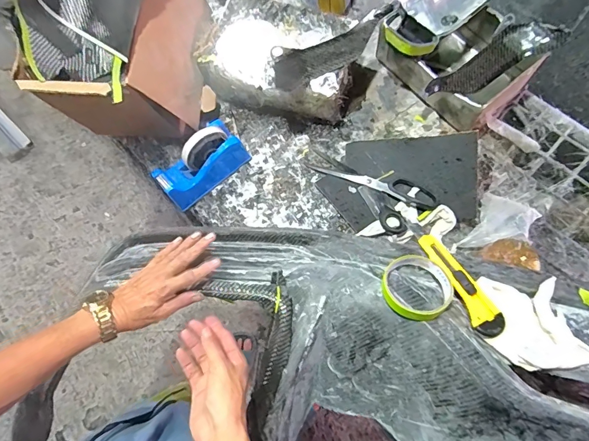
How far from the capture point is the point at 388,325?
47.3 centimetres

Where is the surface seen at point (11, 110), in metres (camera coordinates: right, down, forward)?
(-1.224, -0.477, 1.636)

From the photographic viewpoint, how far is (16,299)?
1.432 metres

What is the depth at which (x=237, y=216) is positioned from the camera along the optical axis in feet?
2.243

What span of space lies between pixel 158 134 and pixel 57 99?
0.581 ft

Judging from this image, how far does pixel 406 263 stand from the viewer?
504 mm

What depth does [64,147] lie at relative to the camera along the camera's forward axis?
1577 mm

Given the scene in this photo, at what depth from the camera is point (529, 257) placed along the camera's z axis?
22.28 inches

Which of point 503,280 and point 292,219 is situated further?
point 292,219

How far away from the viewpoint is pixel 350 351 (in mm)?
489

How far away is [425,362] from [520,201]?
0.386 meters

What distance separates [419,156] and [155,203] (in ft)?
3.812

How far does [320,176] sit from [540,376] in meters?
0.476

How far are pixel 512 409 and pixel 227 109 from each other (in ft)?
2.143

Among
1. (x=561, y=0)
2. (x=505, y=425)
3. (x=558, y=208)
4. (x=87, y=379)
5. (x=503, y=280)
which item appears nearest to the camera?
(x=505, y=425)

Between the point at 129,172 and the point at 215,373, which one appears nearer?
the point at 215,373

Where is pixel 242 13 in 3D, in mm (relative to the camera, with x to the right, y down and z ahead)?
(-91, -362, 662)

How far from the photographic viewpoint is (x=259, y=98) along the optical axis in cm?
67.5

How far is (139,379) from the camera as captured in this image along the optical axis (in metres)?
1.343

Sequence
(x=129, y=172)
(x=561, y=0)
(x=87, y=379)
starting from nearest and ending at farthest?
(x=561, y=0) < (x=87, y=379) < (x=129, y=172)

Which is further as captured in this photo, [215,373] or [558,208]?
[558,208]

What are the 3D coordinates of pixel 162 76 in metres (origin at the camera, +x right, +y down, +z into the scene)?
(-0.206, -0.225, 0.588)

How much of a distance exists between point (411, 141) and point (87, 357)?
52.30 inches
